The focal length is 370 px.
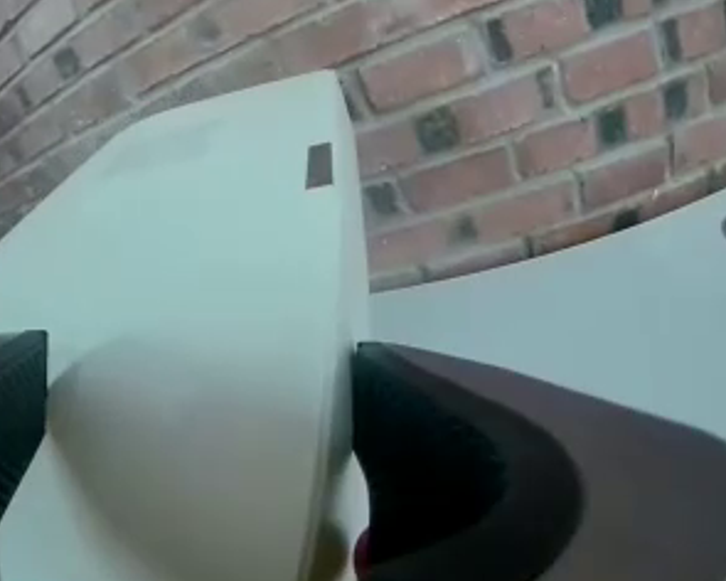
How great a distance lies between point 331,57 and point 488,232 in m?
0.252

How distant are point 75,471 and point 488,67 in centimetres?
39.2

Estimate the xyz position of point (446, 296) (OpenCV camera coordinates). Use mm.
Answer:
(92, 8, 449)

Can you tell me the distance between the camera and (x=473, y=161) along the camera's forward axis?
1.245ft

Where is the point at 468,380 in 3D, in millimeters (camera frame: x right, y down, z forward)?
(20, 17, 78)

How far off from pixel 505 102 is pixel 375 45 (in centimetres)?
13.5

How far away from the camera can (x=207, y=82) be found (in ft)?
1.021

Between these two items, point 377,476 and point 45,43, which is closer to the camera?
point 377,476

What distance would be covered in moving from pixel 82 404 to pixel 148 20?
0.374 metres

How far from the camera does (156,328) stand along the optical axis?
3.65 inches

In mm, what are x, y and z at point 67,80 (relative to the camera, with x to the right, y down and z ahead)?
(-334, -237, 290)

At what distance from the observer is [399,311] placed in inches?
17.77

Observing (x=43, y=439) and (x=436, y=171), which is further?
(x=436, y=171)

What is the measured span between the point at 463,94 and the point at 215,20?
0.249 metres

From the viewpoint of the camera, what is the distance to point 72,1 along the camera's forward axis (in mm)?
229

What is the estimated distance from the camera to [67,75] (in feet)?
0.938

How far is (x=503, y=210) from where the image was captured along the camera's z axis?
416mm

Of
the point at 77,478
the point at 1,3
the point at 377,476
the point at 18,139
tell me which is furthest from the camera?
the point at 18,139

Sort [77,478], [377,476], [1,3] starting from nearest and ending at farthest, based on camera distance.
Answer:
[77,478] < [377,476] < [1,3]

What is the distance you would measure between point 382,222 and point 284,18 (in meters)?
0.238

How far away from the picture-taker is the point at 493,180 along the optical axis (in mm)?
394

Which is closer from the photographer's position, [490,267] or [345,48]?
[345,48]

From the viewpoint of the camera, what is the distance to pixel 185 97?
12.58 inches
